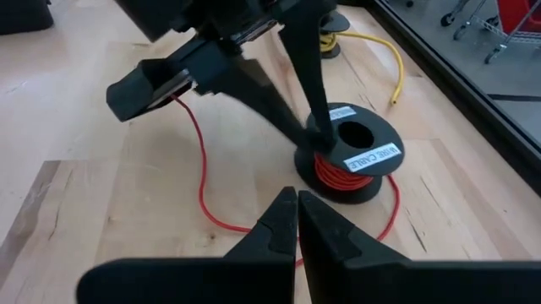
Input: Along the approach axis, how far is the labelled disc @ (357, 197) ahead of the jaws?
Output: Around 6.8 centimetres forward.
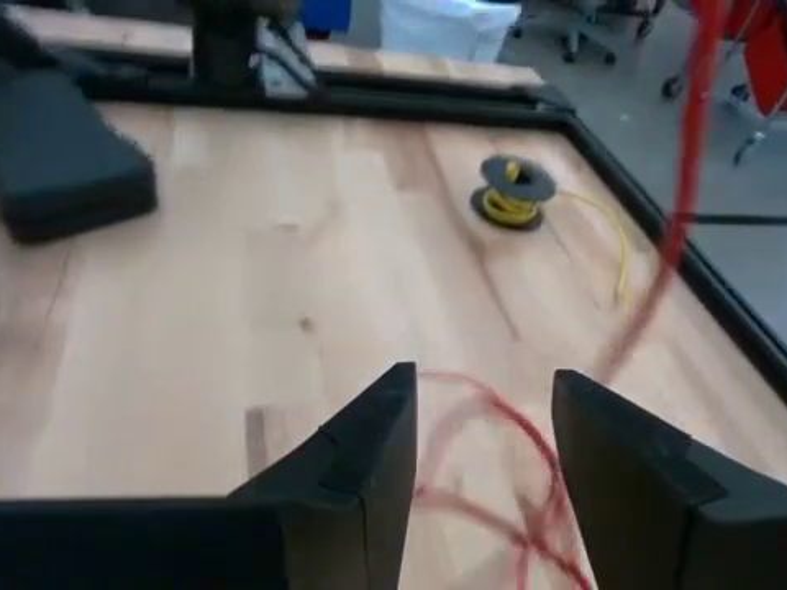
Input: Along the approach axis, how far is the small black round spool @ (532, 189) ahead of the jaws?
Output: Around 35.4 centimetres forward.
